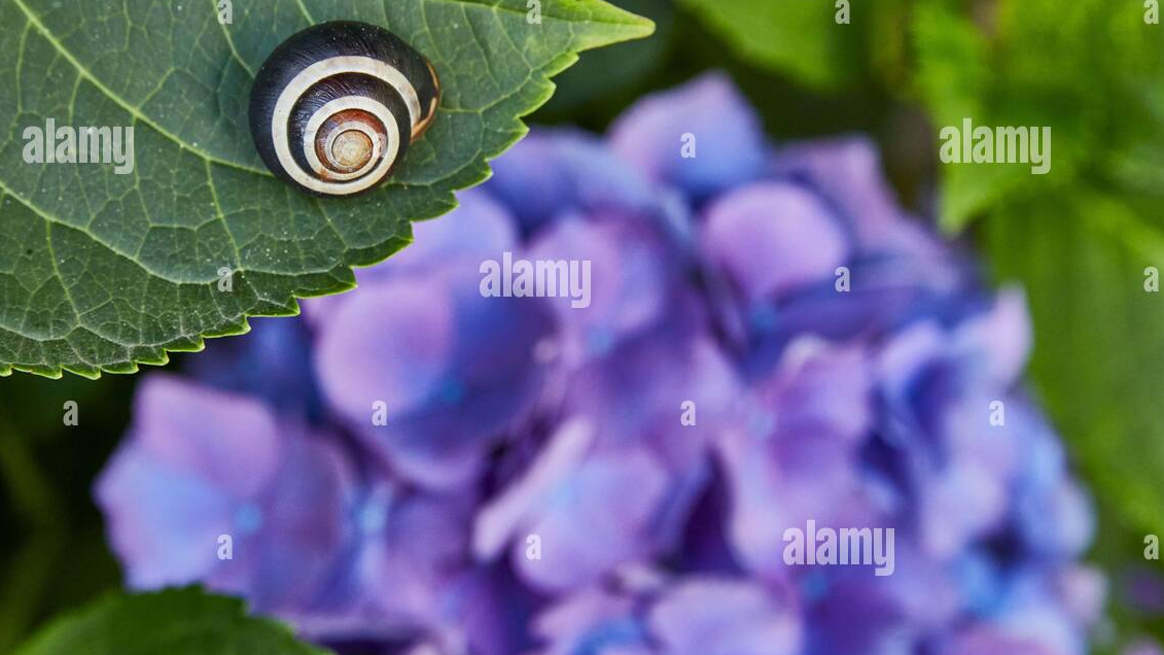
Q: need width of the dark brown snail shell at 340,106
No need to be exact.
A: About 2 centimetres.
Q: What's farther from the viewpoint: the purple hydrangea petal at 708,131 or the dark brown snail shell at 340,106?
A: The purple hydrangea petal.
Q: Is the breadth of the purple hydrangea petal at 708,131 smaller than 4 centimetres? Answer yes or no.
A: Yes.
